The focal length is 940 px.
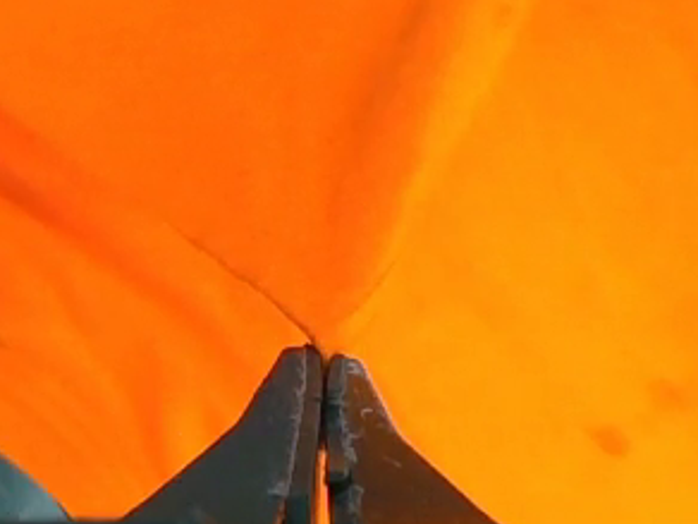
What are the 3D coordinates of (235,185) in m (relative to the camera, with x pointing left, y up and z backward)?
(0.036, 0.024, -0.291)

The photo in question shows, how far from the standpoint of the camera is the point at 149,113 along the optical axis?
0.280 metres

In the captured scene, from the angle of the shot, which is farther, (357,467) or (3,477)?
(3,477)

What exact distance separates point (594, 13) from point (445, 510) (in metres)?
0.312

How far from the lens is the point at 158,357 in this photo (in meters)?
0.290

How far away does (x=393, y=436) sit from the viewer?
10.7 cm

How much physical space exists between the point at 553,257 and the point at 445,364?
6.1cm

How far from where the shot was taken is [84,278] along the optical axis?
0.281 metres

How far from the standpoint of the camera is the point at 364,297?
31.9 cm

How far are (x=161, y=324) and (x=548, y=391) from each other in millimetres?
156

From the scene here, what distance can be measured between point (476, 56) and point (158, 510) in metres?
0.261

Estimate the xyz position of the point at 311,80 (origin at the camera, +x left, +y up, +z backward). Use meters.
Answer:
(0.012, 0.058, -0.296)

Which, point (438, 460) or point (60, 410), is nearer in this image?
point (60, 410)

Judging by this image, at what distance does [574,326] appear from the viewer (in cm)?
36.5

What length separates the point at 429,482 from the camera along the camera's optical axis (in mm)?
93

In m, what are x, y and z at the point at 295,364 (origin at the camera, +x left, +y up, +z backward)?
(0.008, -0.015, -0.137)

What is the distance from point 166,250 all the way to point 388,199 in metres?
0.075

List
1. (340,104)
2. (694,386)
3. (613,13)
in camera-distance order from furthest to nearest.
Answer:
(694,386)
(613,13)
(340,104)

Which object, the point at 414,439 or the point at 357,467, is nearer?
the point at 357,467

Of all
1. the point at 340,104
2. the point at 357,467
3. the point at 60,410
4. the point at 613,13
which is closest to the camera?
the point at 357,467

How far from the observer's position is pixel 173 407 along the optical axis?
0.954 ft

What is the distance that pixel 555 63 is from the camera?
35.4 centimetres

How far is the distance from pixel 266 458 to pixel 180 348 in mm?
198
